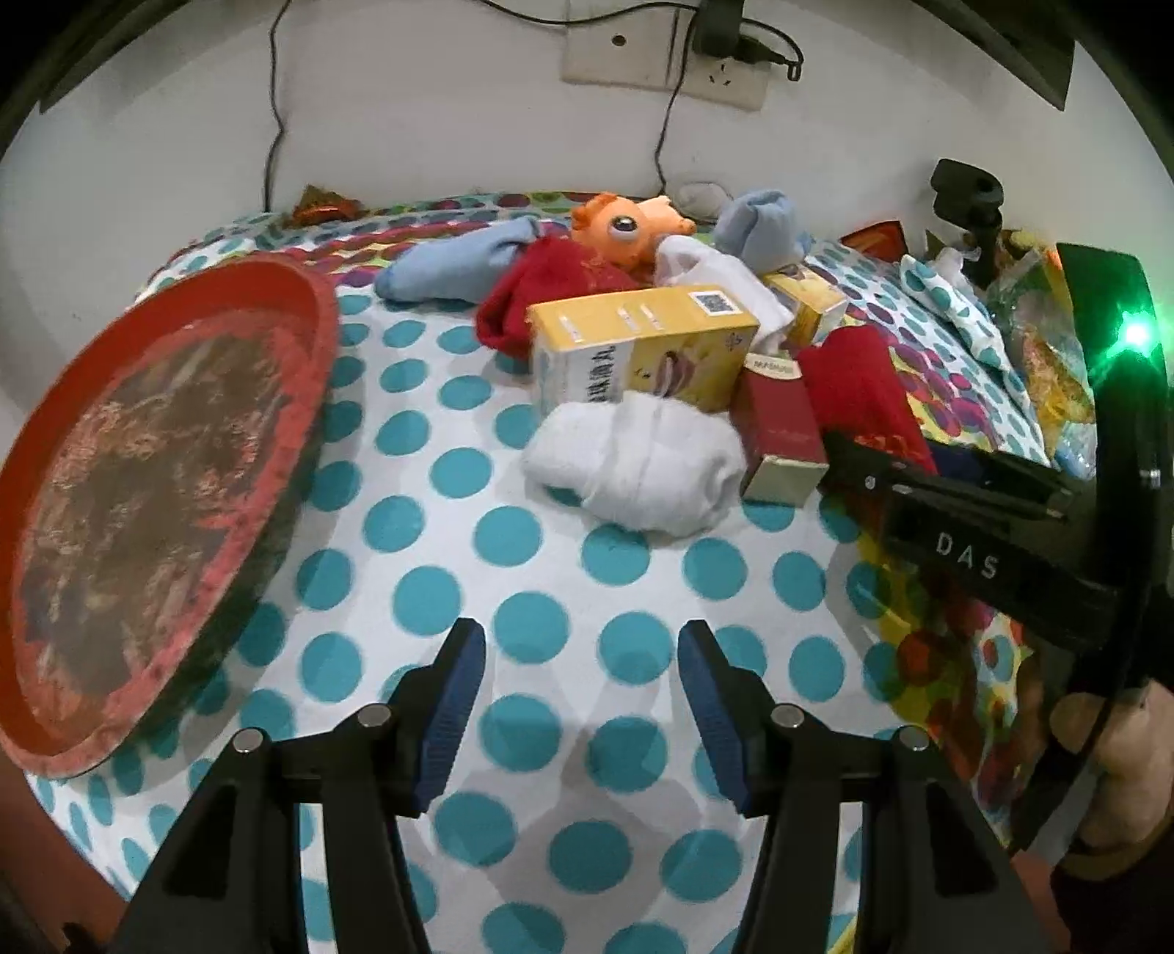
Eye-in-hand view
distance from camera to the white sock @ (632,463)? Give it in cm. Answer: Looks like 13.8 centimetres.
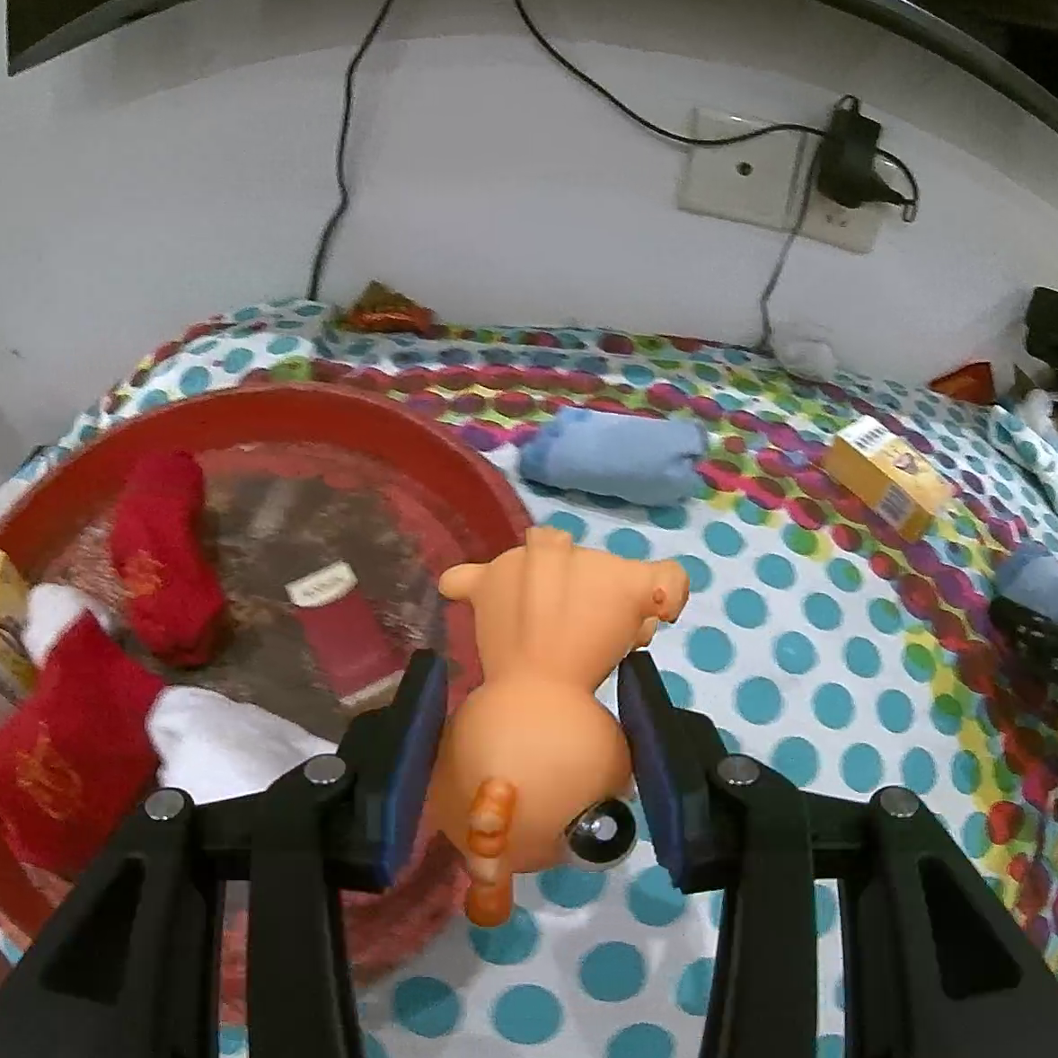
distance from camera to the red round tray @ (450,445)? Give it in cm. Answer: Looks like 26.9 centimetres.
